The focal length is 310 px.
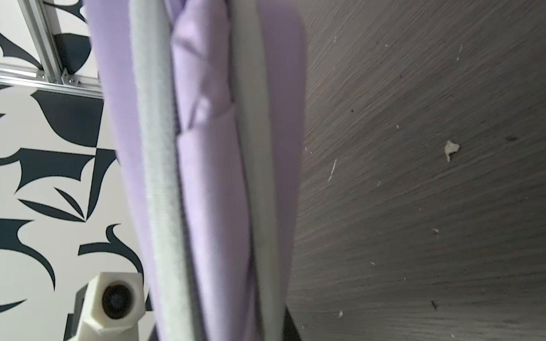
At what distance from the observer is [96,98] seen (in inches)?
27.77

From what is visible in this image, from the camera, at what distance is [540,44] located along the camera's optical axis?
15.5 cm

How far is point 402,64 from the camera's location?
0.229 metres

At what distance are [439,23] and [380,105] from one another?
0.065 metres

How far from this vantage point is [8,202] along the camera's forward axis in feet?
1.882

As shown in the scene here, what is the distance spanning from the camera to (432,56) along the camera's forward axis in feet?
0.678

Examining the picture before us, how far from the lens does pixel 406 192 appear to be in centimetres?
22.3

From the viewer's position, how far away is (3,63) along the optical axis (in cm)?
60.6

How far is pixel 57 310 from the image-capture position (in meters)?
0.563

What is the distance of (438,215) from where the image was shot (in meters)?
0.201

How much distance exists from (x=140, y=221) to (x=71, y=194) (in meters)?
0.705

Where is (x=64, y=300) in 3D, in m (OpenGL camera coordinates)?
(-0.401, -0.232, -0.572)

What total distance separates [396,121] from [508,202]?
0.279ft

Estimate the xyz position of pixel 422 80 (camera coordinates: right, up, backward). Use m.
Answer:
(0.098, 0.057, -0.214)

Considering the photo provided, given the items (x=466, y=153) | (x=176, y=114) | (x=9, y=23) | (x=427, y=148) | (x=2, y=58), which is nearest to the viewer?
(x=176, y=114)

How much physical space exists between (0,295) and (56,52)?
1.499 ft

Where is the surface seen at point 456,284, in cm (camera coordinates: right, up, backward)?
(9.9, -5.7, -19.0)

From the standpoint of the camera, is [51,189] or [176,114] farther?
[51,189]

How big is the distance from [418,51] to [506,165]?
0.090m

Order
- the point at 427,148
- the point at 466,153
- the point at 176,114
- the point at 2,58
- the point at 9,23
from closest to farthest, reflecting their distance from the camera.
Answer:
1. the point at 176,114
2. the point at 466,153
3. the point at 427,148
4. the point at 9,23
5. the point at 2,58

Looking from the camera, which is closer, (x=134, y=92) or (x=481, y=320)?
(x=134, y=92)

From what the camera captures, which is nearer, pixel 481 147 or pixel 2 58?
pixel 481 147

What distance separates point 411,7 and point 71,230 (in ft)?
2.244
